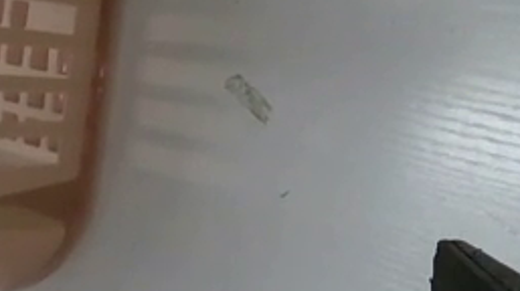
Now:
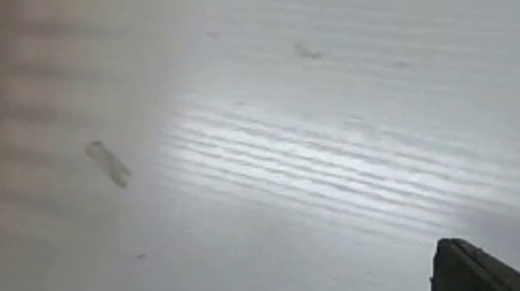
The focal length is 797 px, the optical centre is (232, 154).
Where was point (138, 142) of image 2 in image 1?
[280, 75]
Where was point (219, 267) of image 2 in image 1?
[367, 207]
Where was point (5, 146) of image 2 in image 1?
[143, 84]
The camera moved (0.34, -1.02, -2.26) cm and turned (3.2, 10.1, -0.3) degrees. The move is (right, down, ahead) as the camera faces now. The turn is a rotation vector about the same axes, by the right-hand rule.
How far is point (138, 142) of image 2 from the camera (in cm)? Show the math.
Same point in image 1: (280, 75)
Lens distortion: small
With the camera's turn undone = (280, 75) rotated by (-3.2, -10.1, 0.3) degrees = (139, 119)
Disparity in y = 119 - 142 = -23 px
Pixels from centre = 119 - 154 = -35 px
Depth = (focal length * move down - pixels from centre * move ahead) / disparity = (797 * (-1.02) - (-35) * (-2.26)) / (-23) = (-812.94 - 79.1) / (-23) = -892.04 / (-23) = 38.8 cm
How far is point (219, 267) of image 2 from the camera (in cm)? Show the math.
Same point in image 1: (367, 207)
Lens distortion: small
With the camera's turn undone = (367, 207) rotated by (-3.2, -10.1, 0.3) degrees = (225, 251)
Disparity in y = 251 - 267 = -16 px
Pixels from centre = 251 - 154 = 97 px
Depth = (focal length * move down - pixels from centre * move ahead) / disparity = (797 * (-1.02) - 97 * (-2.26)) / (-16) = (-812.94 - (-219.22)) / (-16) = -593.72 / (-16) = 37.1 cm
